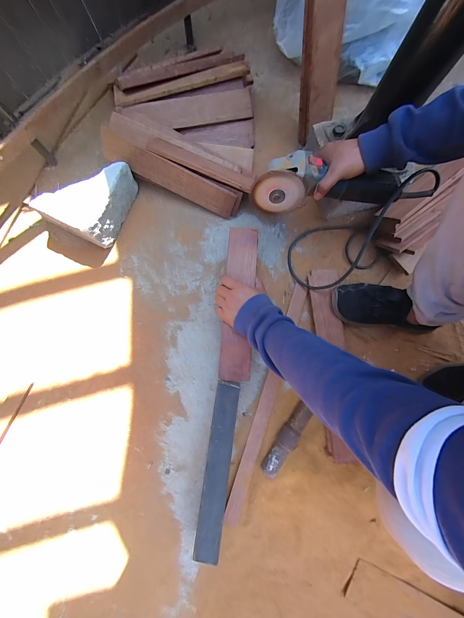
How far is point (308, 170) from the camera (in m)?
0.401
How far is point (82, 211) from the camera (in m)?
0.514
